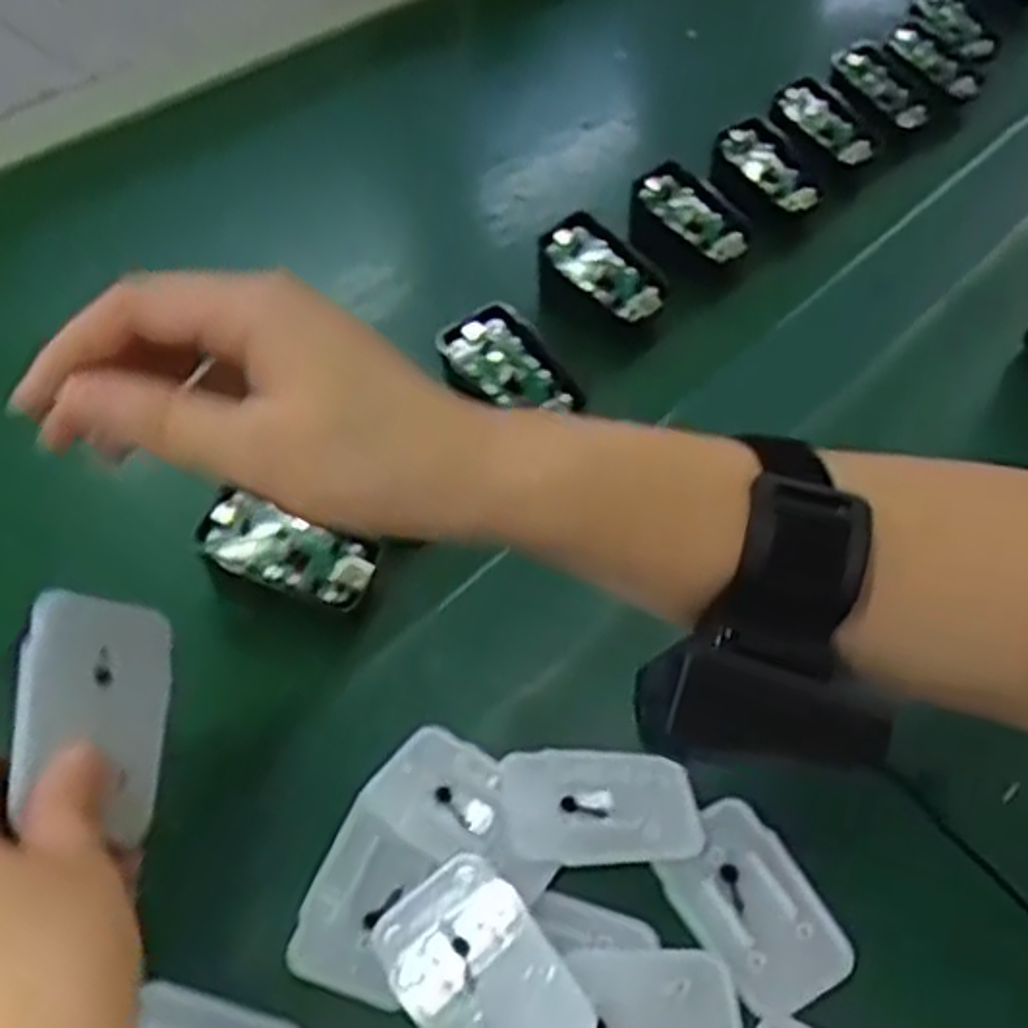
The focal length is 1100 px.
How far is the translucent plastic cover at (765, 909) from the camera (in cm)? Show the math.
Opposite edges: (702, 810), (832, 989)
Actual size ≈ 7.7 cm
Apparent size = sqrt((832 - 702)^2 + (989 - 810)^2) = 221 px
Depth = focal length * actual size / apparent size = 1100 * 7.7 / 221 = 38.3 cm
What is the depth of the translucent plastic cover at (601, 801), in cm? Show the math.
Opposite edges: (502, 810), (695, 802)
Actual size ≈ 6.9 cm
Apparent size = sqrt((695 - 502)^2 + (810 - 802)^2) = 193 px
Depth = focal length * actual size / apparent size = 1100 * 6.9 / 193 = 39.3 cm
